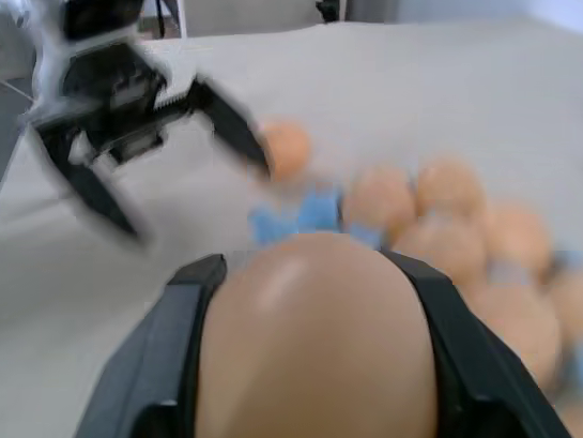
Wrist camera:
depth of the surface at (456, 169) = 254 mm
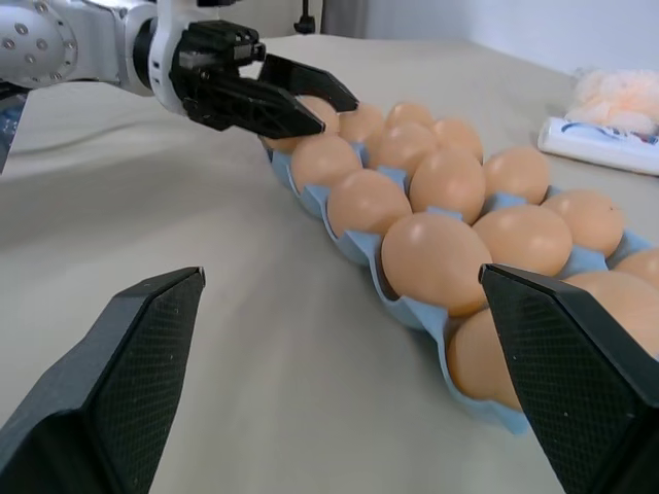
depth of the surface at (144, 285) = 86 mm
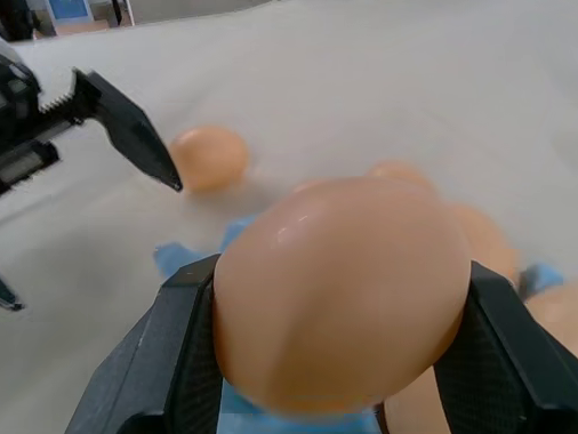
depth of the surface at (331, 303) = 69 mm
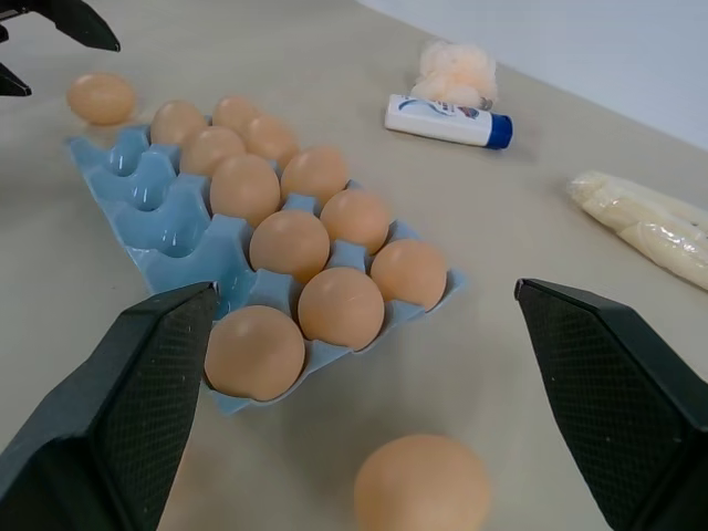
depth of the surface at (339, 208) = 220 mm
